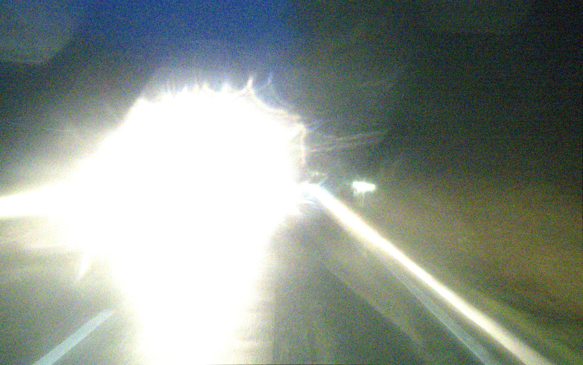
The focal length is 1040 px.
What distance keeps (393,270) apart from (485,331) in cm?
621

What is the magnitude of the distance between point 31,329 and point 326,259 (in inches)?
353

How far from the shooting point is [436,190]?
1300 inches

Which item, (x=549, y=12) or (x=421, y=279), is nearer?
(x=421, y=279)

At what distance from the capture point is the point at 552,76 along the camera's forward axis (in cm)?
2511

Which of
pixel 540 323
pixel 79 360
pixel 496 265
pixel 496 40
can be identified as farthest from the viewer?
pixel 496 40

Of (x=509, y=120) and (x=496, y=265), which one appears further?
(x=509, y=120)

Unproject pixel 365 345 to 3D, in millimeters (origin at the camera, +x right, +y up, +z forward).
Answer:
(685, -1494, 9426)

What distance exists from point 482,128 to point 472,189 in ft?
24.3

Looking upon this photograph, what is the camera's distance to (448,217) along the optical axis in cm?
2549

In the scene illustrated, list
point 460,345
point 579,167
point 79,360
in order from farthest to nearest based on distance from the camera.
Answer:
1. point 579,167
2. point 460,345
3. point 79,360

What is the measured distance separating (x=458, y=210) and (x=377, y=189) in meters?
9.06

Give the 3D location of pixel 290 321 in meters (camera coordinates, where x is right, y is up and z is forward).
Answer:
(0.01, -1.43, 10.54)

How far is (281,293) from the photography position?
1299 cm

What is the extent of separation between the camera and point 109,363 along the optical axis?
831 centimetres

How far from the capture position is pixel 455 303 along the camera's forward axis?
12.2m

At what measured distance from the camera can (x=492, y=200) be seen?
76.1ft

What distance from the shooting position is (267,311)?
37.8ft

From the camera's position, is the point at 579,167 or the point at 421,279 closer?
the point at 421,279

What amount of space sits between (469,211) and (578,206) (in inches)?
327

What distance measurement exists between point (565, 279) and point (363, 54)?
4362 centimetres

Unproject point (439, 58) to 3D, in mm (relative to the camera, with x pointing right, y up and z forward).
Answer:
(6251, 4965, 43439)

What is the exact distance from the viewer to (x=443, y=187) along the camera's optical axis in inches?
1301
